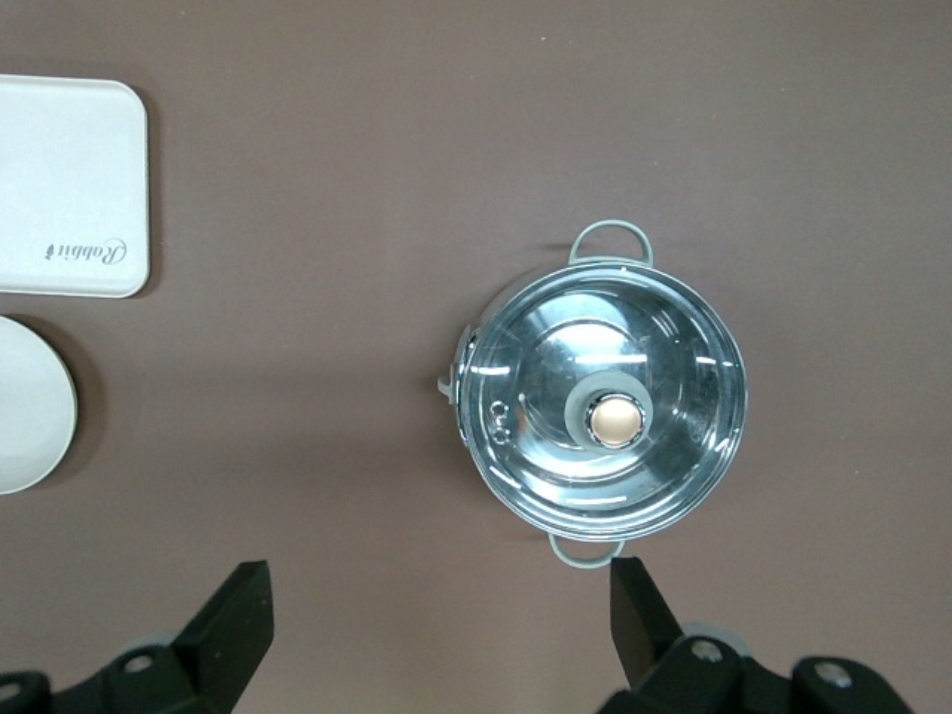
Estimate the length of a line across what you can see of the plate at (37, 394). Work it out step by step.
Actual size ≈ 15.6 cm
Opposite edges: (38, 338), (38, 481)
Size in pixels = 481 - 338 = 143 px
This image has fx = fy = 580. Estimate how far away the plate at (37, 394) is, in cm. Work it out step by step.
Distance from the camera = focal length * actual size / size in pixels = 580 * 15.6 / 143 = 63.3 cm
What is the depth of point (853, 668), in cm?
9.5
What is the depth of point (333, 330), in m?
0.618
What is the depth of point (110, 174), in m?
0.599
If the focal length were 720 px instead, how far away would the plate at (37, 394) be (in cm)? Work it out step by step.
Distance from the camera = focal length * actual size / size in pixels = 720 * 15.6 / 143 = 78.5 cm
